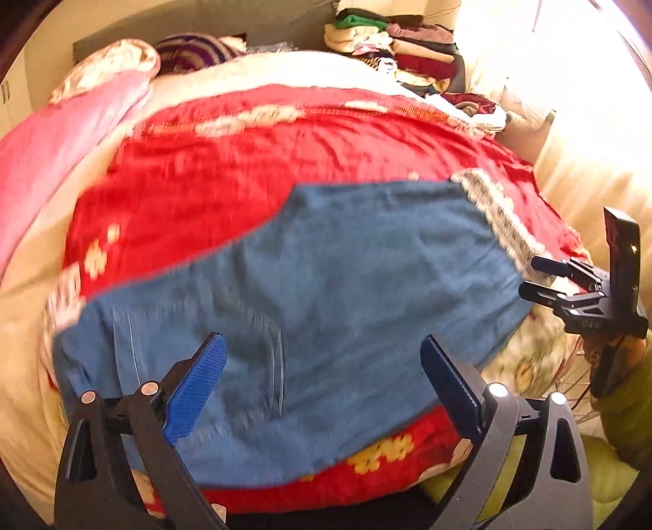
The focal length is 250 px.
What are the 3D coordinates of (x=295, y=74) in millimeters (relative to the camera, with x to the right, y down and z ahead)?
(-106, -710, 710)

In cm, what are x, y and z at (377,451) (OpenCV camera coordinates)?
(3.9, 13.3, 14.5)

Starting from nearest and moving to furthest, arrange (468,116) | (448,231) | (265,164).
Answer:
(448,231) → (265,164) → (468,116)

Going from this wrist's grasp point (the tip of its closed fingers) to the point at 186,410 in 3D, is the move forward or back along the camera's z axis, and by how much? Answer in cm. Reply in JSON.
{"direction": "back", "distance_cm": 6.4}

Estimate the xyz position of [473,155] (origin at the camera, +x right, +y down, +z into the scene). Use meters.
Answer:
(0.289, -0.220, 0.388)

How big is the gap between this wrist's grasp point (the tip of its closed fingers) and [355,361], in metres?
0.058

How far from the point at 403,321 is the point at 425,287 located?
0.135 feet

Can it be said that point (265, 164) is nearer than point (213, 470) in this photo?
No

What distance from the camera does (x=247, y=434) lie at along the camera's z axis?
5.02 inches

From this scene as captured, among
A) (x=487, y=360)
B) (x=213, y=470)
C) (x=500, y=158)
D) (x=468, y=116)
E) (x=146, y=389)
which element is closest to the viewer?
(x=146, y=389)

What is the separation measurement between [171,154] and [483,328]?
434mm

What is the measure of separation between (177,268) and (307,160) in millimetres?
215

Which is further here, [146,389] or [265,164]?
[265,164]

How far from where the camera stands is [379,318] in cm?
19.2

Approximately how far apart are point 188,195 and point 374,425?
0.960ft

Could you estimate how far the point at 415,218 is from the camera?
0.835 feet

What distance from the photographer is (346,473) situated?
13.6 cm

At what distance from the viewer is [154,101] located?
0.566 metres

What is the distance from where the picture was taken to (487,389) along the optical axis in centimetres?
6.2

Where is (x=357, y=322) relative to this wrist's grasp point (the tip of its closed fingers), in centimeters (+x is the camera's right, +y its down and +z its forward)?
(2.6, 0.6, 5.7)

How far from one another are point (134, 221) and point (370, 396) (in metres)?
0.293

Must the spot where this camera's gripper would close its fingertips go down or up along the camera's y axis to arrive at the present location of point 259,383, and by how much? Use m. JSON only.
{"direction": "down", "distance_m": 0.041}

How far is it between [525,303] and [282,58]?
1.487 meters

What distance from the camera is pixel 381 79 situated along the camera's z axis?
2.678ft

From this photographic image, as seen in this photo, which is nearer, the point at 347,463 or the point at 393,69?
the point at 347,463

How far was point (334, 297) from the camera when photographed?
19.5 centimetres

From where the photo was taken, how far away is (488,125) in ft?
3.499
